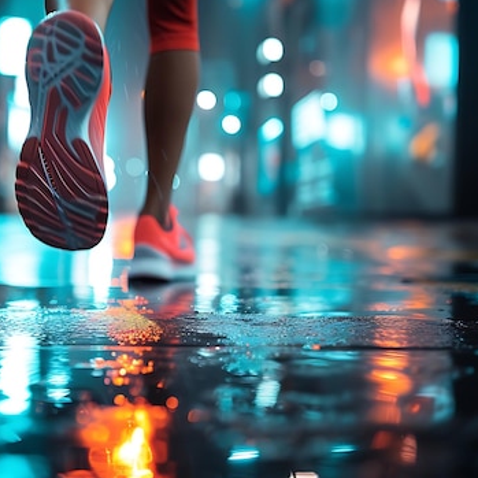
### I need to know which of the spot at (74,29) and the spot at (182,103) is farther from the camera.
spot at (182,103)

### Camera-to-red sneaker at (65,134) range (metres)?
1.23

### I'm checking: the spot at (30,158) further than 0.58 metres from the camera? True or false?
true

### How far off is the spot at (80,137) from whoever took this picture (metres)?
1.23

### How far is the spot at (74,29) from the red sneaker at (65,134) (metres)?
0.11

